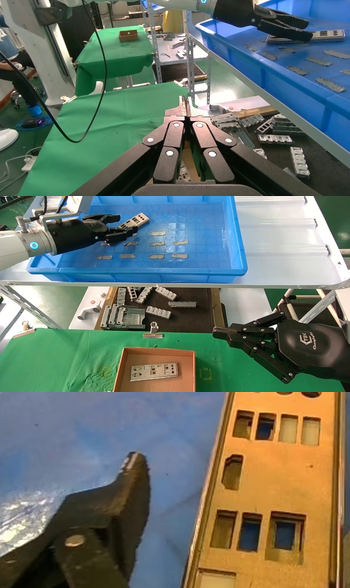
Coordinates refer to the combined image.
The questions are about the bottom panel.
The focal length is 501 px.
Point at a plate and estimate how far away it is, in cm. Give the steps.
Position in the image: (265, 575)
Opposite edges: (197, 522), (342, 527)
Span in pixels = sqrt((342 - 197)^2 + (527 - 522)^2) = 145 px
Actual span: about 4.9 cm
Distance from the camera = focal length * actual span / span in pixels = 501 * 4.9 / 145 = 16.9 cm
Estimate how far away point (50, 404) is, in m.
0.216
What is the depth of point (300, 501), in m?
0.173
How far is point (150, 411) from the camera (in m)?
0.213
